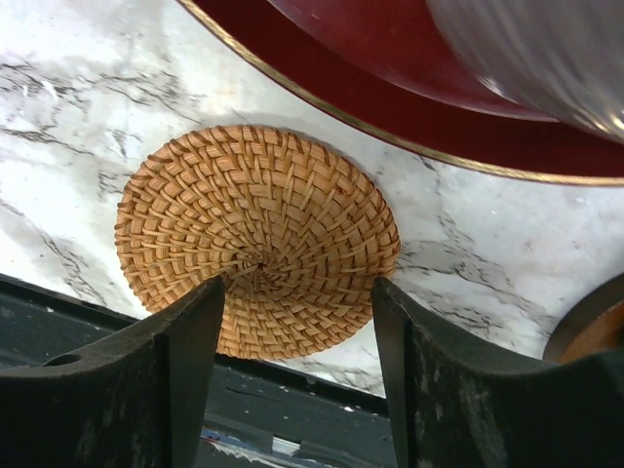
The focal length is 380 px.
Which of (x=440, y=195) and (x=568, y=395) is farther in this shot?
(x=440, y=195)

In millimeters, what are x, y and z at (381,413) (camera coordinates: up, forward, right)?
(-95, 204, 36)

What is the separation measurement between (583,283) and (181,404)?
14.8cm

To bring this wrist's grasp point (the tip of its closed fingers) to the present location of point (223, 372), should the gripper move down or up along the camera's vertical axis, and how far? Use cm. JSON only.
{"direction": "down", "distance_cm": 5.2}

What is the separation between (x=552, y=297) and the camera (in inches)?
5.93

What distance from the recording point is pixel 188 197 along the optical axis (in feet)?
0.46

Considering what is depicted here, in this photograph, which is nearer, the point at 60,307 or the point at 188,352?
the point at 188,352

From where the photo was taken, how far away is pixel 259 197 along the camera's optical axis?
13.6 cm

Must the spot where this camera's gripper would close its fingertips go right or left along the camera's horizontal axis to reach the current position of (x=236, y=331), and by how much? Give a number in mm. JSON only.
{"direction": "left", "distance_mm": 27}

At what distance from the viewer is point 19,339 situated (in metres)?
0.21

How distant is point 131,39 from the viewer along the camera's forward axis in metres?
0.12

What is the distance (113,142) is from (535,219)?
0.15 m

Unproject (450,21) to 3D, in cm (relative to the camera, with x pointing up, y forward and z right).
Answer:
(5.7, 10.0, 3.6)

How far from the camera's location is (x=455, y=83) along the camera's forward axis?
0.11 m

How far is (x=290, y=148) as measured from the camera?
0.422 ft

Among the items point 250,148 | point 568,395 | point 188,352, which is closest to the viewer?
point 568,395

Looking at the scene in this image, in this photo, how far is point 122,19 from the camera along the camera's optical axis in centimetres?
11.7

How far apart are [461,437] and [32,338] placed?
0.23m

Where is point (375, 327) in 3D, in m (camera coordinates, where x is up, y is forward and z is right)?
(-0.033, 0.139, 0.022)

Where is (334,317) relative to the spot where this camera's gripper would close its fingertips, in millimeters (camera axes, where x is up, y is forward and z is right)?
(-13, 5, 14)

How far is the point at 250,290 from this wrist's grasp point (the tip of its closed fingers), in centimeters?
2.0

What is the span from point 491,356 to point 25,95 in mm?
166

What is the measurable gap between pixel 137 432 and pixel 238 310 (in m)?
0.08

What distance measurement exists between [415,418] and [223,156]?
3.90 inches

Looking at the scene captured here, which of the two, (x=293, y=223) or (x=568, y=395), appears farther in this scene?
(x=293, y=223)

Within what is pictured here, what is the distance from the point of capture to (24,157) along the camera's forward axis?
147 millimetres

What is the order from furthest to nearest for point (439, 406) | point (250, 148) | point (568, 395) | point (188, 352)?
point (250, 148)
point (188, 352)
point (439, 406)
point (568, 395)
